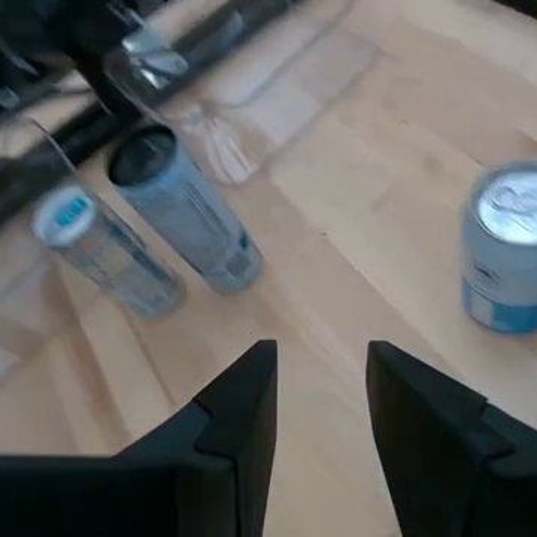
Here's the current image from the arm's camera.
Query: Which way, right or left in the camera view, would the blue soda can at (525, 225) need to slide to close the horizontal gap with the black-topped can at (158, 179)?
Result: left
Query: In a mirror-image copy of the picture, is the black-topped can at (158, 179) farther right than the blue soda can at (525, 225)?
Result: yes
